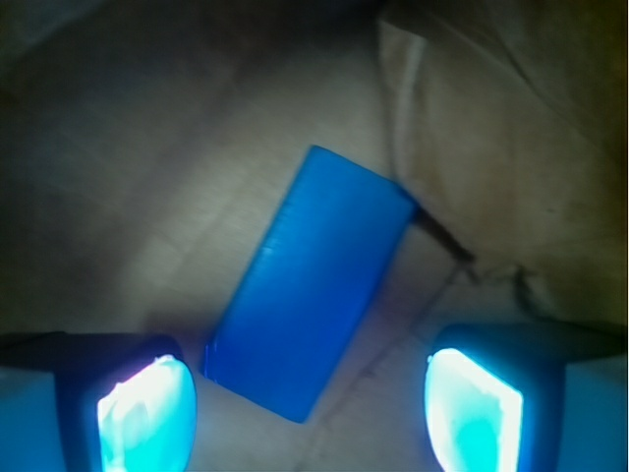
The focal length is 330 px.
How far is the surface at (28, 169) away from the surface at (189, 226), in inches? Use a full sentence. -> The vector from the surface at (28, 169) to the surface at (189, 226) has a length of 1.5 in.
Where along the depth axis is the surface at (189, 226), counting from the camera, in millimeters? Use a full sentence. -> The surface at (189, 226) has a depth from the camera of 88 mm.
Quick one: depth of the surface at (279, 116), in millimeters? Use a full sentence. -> From the viewpoint of this photo, the surface at (279, 116) is 88 mm away.
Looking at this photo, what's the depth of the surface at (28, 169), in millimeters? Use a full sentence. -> The z-distance from the camera to the surface at (28, 169) is 66 mm.
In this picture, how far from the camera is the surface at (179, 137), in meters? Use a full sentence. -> The camera is separated from the surface at (179, 137) by 0.083 m.
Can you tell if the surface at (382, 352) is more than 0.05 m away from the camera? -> yep
